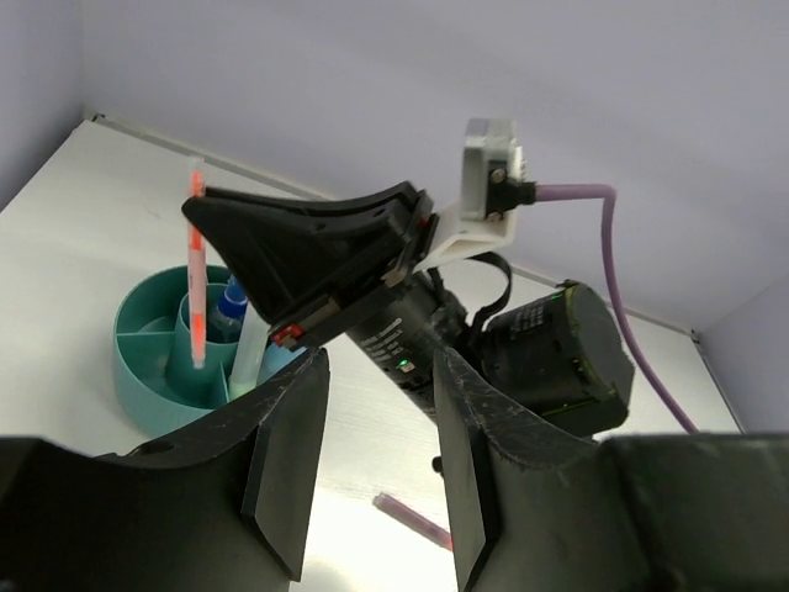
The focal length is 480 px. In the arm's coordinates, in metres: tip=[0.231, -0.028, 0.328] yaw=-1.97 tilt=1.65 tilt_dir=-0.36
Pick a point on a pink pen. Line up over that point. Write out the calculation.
Pink pen: at (195, 264)
Where the gripper would land: below the picture
Offset right in the picture ~ -0.076 m
Offset up in the picture ~ 0.124 m
Picture right, in the arm's axes = (cos(yaw), sin(yaw)) = (cos(-1.97), sin(-1.97)) = (-0.389, -0.921)
Picture up, in the arm's axes = (-sin(yaw), cos(yaw)) = (0.921, -0.389)
Move = offset right * picture right + offset up * picture up = -0.076 * (-0.389, -0.921) + 0.124 * (0.921, -0.389) = (0.144, 0.022) m
Goal = tip + move = (0.231, -0.028) + (0.144, 0.022) = (0.375, -0.006) m
Length of the move = sqrt(0.144**2 + 0.022**2) = 0.146 m
Lined up before moving (within 0.02 m)? 0.146 >= 0.02, so no
